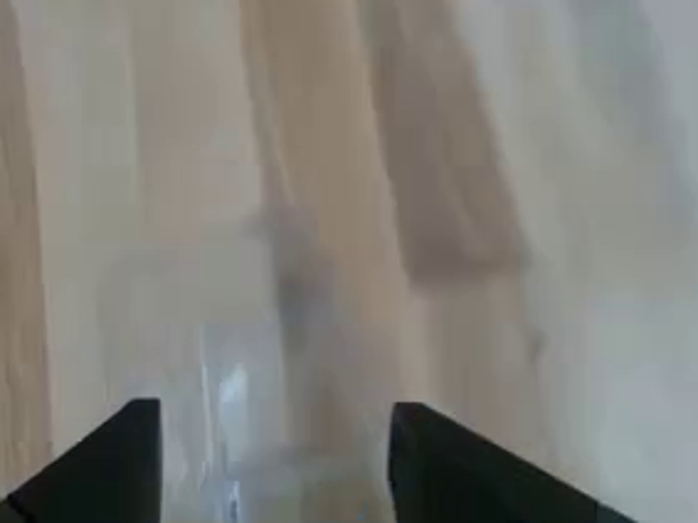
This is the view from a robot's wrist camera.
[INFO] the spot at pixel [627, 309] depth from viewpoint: 0.258m
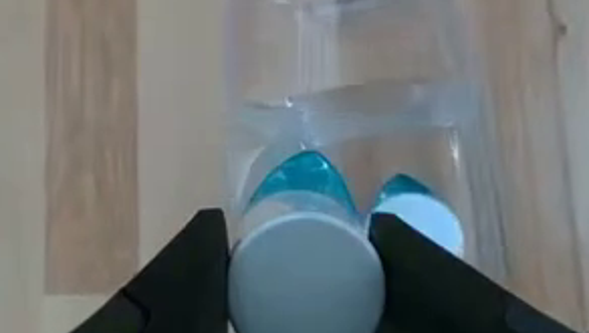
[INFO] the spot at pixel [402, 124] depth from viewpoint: 0.247m
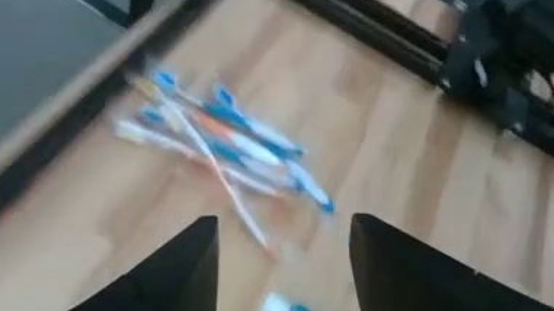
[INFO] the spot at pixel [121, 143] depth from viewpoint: 0.452m
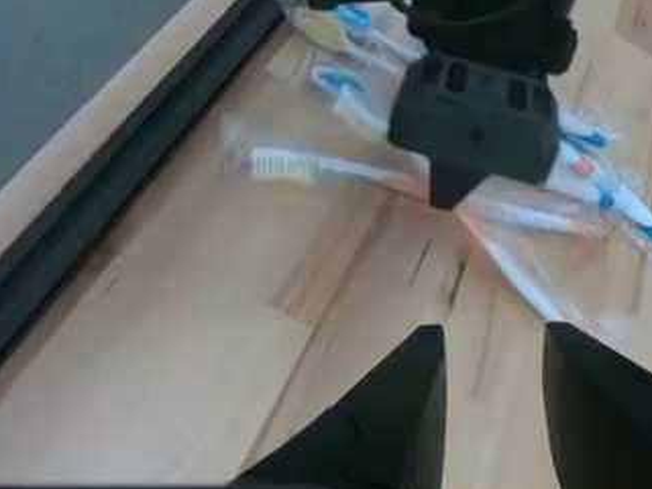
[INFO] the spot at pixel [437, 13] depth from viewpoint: 0.253m
